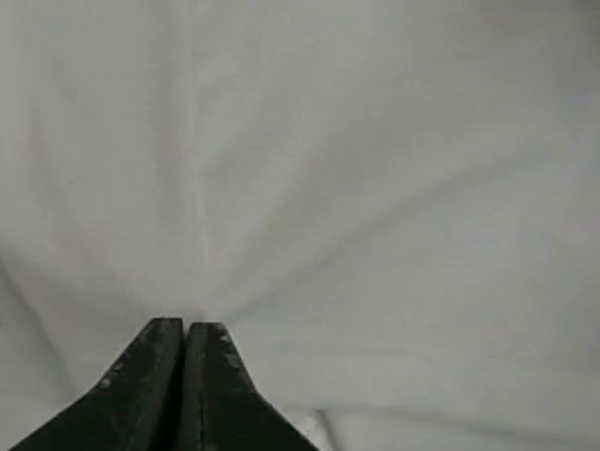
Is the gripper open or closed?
Closed, or very nearly so
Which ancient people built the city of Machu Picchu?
The Inca
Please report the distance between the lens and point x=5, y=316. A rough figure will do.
20 cm
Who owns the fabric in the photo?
I can't tell from the photo who owns the fabric.
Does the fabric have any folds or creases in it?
Yes, several folds and creases run across the fabric.
